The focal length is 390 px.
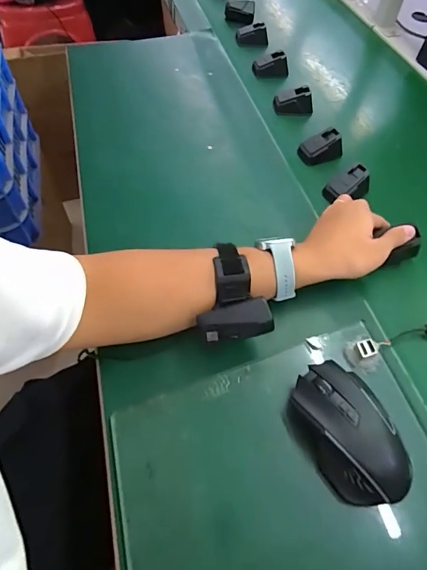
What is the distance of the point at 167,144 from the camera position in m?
0.581

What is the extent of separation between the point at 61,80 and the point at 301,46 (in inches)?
28.96

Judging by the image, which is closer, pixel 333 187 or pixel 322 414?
pixel 322 414

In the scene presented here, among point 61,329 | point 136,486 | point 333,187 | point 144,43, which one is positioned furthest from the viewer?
point 144,43

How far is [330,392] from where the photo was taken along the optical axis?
0.381 metres

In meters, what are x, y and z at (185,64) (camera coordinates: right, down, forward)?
(-0.054, -0.425, 0.668)

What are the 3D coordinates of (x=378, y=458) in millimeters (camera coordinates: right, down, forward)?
(140, 134, 355)

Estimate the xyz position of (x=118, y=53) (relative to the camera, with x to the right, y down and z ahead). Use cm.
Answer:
(-19.5, -47.7, 72.2)

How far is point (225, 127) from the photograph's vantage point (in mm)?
586

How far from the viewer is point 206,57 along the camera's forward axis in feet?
2.216

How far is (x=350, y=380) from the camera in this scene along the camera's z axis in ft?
1.267

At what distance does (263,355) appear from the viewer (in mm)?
431

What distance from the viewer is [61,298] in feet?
1.120

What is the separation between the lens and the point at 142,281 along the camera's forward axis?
409 mm

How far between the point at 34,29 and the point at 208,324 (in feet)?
4.897

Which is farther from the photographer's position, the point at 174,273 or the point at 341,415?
the point at 174,273

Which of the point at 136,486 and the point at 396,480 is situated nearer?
the point at 396,480

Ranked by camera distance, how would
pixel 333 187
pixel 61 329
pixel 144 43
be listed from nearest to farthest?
1. pixel 61 329
2. pixel 333 187
3. pixel 144 43

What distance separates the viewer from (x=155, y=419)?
1.361 ft

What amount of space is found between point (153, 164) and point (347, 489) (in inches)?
17.80

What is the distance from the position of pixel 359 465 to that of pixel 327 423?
0.038 m

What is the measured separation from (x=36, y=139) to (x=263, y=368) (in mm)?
885

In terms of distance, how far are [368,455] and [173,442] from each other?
174 millimetres
